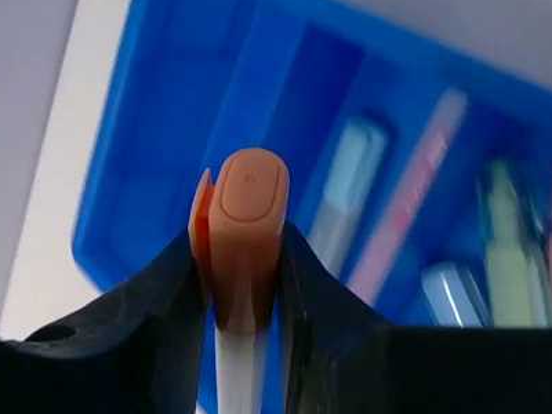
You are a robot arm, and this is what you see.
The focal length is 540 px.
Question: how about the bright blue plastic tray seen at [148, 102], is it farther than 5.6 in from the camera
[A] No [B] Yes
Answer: B

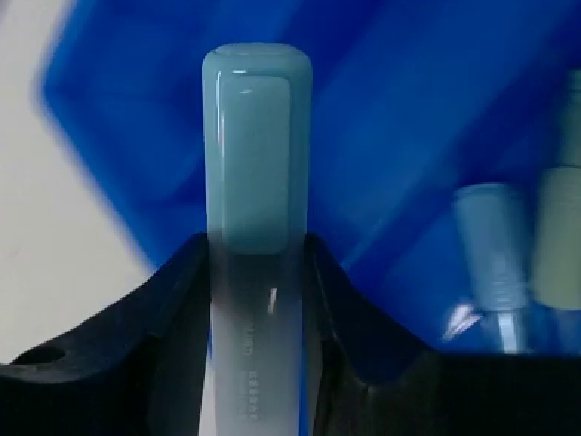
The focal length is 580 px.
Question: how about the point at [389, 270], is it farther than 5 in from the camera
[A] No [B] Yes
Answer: B

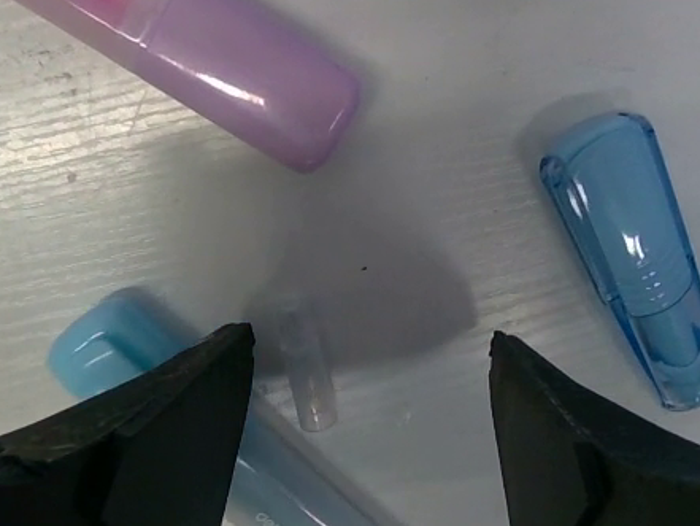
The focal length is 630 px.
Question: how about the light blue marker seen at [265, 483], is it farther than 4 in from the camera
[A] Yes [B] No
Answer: A

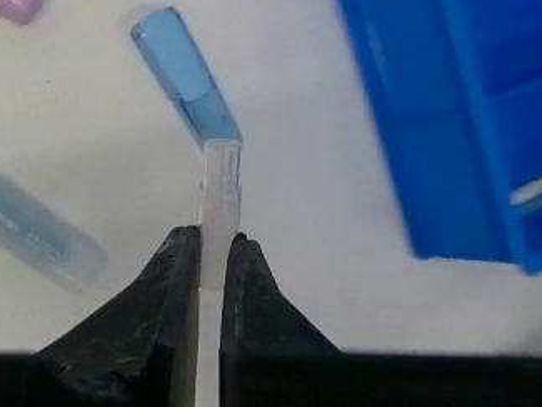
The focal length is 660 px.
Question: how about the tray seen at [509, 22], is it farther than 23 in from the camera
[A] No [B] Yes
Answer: A

